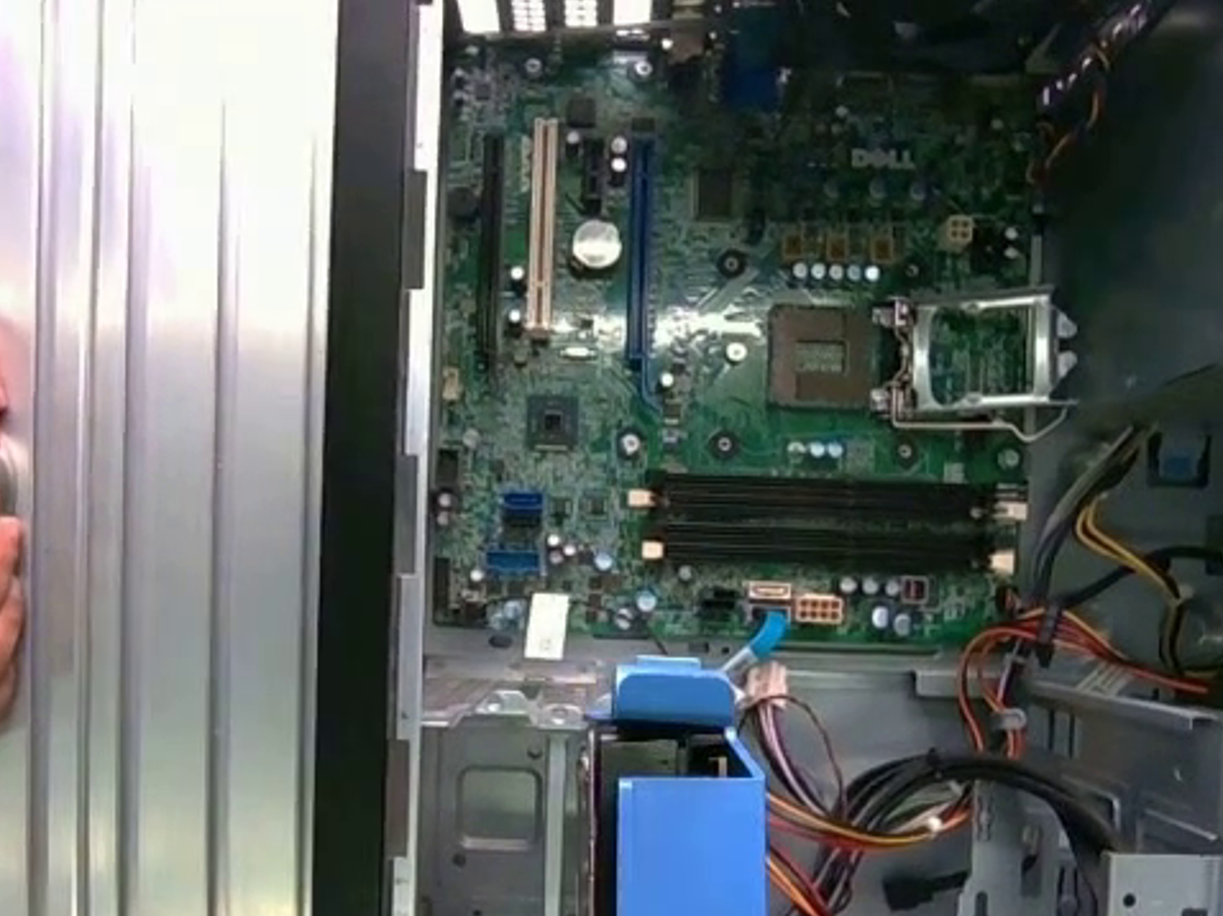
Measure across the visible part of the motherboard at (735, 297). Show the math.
Physical size ≈ 23.1 cm
Endpoints: (722, 638), (745, 73)
Size in the image = √((745 − 722)² + (638 − 73)²) = 565 px
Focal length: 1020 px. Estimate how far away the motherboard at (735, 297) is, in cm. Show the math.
Distance = focal length × physical size ÷ size in the image = 1020 × 23.1 ÷ 565 = 41.7 cm
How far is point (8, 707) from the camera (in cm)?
43.7
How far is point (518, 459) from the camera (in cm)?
41.8
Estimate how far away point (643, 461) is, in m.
0.418
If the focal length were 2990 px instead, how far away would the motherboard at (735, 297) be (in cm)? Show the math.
Distance = focal length × physical size ÷ size in the image = 2990 × 23.1 ÷ 565 = 122.2 cm
